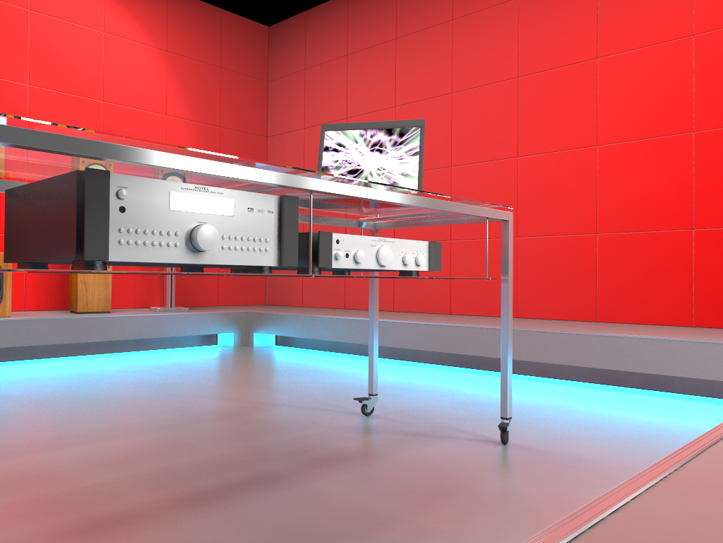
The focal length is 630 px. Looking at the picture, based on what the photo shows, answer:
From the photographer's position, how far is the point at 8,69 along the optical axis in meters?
4.07

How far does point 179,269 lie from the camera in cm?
497

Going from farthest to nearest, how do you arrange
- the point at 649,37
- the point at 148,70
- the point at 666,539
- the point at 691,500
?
the point at 148,70
the point at 649,37
the point at 691,500
the point at 666,539

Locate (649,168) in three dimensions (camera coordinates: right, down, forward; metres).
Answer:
(1.55, -0.55, 3.36)

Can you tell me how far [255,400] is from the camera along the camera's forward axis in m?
2.44

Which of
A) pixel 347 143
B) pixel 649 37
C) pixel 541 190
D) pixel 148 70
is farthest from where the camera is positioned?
pixel 148 70

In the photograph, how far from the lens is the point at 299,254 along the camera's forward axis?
136 centimetres

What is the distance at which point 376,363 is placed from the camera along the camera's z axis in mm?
2189

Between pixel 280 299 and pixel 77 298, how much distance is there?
1886 millimetres

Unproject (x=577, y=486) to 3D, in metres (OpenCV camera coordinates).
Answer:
(0.50, 0.50, 1.44)

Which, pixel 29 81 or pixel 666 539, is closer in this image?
pixel 666 539

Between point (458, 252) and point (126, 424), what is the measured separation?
2662 millimetres

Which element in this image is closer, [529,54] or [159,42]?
[529,54]

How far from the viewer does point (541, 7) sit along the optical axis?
3811 mm

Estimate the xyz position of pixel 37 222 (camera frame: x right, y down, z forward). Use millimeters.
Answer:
(-564, -85, 1090)

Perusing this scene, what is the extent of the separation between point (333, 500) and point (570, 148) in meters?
2.93

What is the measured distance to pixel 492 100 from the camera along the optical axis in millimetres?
4034

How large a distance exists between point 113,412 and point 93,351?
1851 millimetres

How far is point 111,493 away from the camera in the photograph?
1.36 metres

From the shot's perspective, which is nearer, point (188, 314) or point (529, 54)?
point (529, 54)

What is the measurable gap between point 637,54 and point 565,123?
0.52 metres

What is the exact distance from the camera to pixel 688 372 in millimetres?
2480

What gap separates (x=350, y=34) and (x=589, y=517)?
15.9ft
